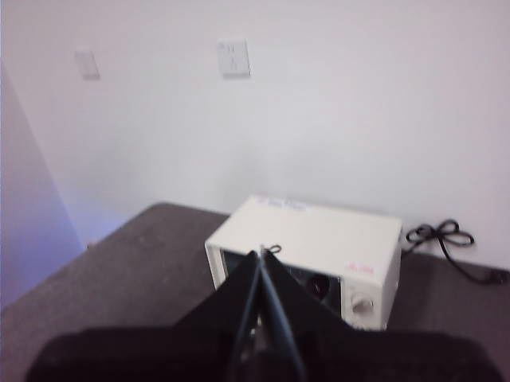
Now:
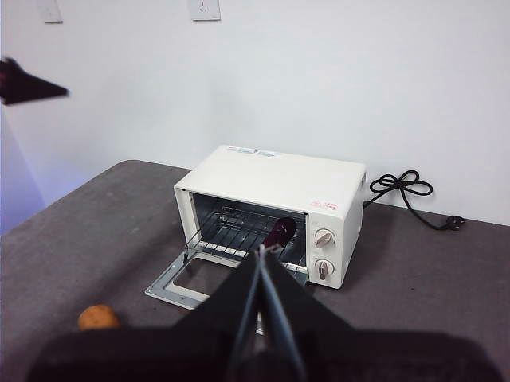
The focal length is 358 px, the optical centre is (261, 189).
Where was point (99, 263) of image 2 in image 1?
[131, 316]
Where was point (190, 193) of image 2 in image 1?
[221, 251]
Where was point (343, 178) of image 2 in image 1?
[379, 236]
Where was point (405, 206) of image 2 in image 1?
[444, 257]
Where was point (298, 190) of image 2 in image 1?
[332, 249]
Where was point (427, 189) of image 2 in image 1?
[467, 240]
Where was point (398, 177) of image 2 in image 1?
[435, 227]
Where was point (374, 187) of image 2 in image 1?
[411, 237]
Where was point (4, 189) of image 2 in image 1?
[41, 229]
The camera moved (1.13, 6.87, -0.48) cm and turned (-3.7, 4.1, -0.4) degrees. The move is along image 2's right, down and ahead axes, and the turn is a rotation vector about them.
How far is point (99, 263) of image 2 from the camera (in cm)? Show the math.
Match in image 1: (131, 316)
Lens distortion: small
Without the rotation = (131, 316) rotated by (3.7, -4.1, 0.4) degrees = (103, 293)
Parallax in y = 293 - 263 = 30 px
Pixels from centre = 293 - 189 = 104 px
Depth = (focal length * move down - pixels from centre * move ahead) / parallax = (358 * 6.87 - 104 * (-0.48)) / 30 = (2459.46 - (-49.92)) / 30 = 2509.38 / 30 = 83.6 cm
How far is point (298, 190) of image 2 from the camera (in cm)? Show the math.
Match in image 1: (332, 249)
Lens distortion: small
Without the rotation = (332, 249) rotated by (3.7, -4.1, 0.4) degrees = (305, 225)
Parallax in y = 225 - 190 = 35 px
Pixels from centre = 225 - 189 = 36 px
Depth = (focal length * move down - pixels from centre * move ahead) / parallax = (358 * 6.87 - 36 * (-0.48)) / 35 = (2459.46 - (-17.28)) / 35 = 2476.74 / 35 = 70.8 cm
